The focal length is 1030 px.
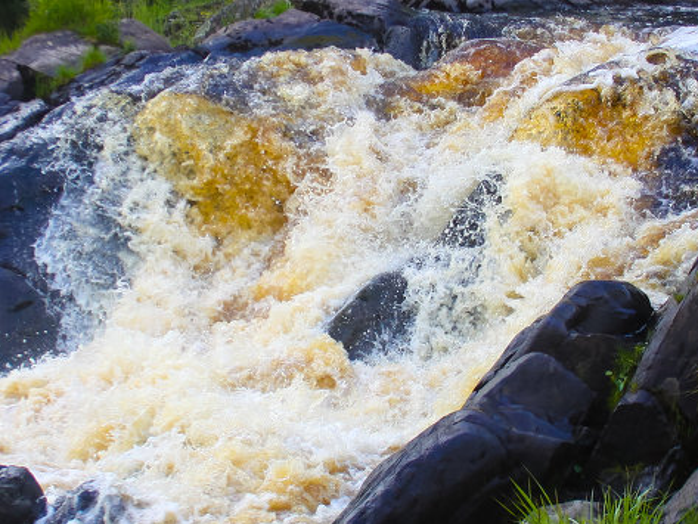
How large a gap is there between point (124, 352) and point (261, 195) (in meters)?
2.52

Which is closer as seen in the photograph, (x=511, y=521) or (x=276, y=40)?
(x=511, y=521)

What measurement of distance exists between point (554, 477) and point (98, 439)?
11.0 ft

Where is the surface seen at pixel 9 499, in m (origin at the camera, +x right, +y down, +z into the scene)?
(-2.08, 1.45, 6.21)

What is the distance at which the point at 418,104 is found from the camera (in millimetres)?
11793

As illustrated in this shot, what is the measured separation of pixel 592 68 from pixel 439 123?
1.72 m

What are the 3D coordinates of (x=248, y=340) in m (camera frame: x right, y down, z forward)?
(-0.87, 0.67, 8.79)

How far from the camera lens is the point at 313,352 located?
8.29 metres

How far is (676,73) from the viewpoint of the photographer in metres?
10.8

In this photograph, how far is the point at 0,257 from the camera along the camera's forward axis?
10.2 m

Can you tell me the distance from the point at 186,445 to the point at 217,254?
3.43m

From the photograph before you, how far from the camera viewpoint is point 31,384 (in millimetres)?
8489

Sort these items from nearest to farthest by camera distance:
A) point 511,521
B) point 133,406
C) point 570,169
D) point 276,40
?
point 511,521 → point 133,406 → point 570,169 → point 276,40

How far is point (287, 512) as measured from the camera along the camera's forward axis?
255 inches

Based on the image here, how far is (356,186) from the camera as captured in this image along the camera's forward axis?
10.5 meters

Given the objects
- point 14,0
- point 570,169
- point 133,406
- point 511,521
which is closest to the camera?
point 511,521

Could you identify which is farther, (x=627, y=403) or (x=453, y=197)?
(x=453, y=197)

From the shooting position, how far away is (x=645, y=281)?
25.8 feet

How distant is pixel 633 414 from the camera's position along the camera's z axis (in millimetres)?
5878

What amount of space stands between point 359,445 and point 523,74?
610 centimetres

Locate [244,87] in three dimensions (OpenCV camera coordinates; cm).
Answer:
(-125, -205, 1203)

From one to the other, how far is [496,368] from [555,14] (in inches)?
394

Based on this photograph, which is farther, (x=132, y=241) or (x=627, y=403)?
(x=132, y=241)
